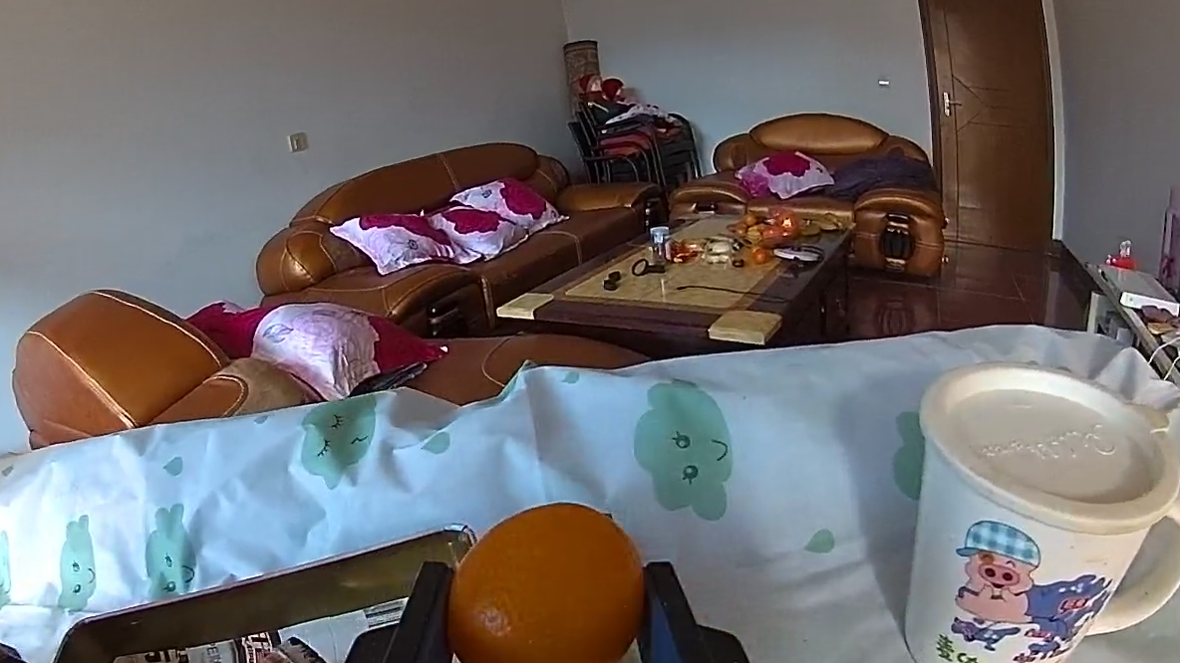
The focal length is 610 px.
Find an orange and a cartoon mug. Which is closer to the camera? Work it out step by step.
Orange: pixel (547, 596), depth ≈ 10.3 cm
Cartoon mug: pixel (1051, 480), depth ≈ 12.9 cm
Compare the depths: 10.3 < 12.9
Closer to the camera: orange
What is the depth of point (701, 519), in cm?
26.7
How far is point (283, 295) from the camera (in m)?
2.405
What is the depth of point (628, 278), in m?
1.790
